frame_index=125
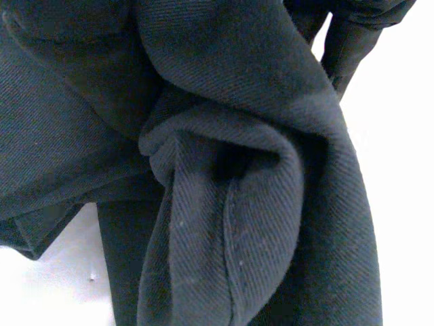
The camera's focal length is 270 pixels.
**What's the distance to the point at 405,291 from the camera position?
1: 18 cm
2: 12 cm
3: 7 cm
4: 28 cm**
4: 28 cm

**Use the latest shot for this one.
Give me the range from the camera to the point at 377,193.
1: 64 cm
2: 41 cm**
2: 41 cm

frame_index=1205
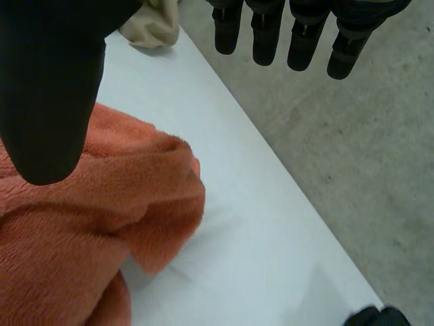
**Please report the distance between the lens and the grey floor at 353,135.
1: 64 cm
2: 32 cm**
1: 64 cm

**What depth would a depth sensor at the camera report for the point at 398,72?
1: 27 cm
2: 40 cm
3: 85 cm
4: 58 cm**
4: 58 cm

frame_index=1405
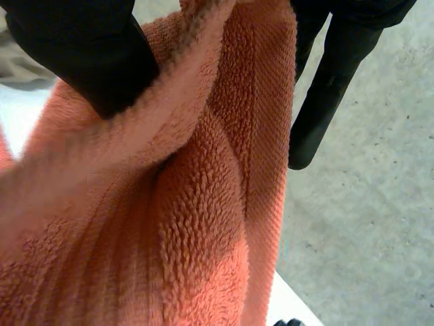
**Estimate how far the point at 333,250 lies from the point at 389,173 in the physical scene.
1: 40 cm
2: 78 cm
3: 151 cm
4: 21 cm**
4: 21 cm

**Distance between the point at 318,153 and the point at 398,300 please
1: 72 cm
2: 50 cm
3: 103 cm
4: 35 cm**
4: 35 cm

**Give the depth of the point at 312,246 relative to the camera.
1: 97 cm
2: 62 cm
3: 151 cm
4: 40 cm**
2: 62 cm

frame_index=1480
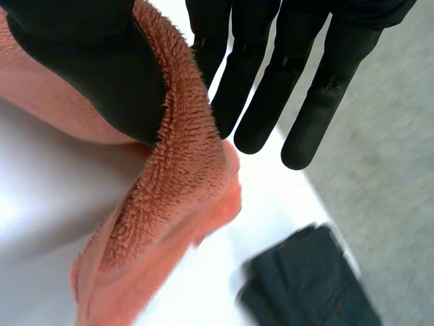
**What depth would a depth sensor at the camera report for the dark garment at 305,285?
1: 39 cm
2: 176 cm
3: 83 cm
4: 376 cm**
1: 39 cm

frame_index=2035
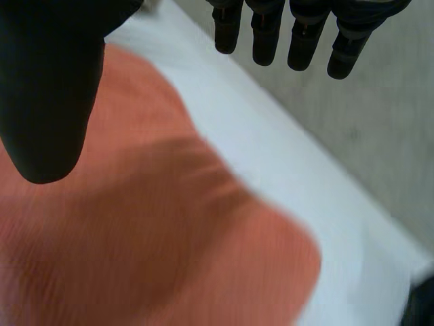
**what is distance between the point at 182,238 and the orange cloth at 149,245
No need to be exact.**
3 cm

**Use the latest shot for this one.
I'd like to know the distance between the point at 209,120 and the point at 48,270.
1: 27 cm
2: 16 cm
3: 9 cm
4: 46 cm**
1: 27 cm

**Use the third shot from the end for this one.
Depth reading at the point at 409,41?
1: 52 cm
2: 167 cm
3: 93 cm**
1: 52 cm

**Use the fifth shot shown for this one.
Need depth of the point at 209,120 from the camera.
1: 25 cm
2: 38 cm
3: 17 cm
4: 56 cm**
2: 38 cm

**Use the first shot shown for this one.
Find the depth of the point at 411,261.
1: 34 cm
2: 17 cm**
1: 34 cm

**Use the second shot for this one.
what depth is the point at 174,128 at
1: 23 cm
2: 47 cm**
2: 47 cm

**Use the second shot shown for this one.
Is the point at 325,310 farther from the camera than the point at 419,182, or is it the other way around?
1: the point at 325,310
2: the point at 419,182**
2: the point at 419,182

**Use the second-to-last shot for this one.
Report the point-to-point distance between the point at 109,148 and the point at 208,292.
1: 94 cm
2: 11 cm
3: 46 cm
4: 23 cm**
4: 23 cm

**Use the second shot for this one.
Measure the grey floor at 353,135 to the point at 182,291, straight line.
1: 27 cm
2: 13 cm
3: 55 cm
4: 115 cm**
3: 55 cm

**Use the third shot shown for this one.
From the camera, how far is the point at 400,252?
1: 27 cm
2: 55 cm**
2: 55 cm

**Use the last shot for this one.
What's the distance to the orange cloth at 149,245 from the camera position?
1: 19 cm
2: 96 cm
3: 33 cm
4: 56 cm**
1: 19 cm

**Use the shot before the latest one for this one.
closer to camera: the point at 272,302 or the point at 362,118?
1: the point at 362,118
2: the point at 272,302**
2: the point at 272,302

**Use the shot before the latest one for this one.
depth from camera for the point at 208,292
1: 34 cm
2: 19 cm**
1: 34 cm

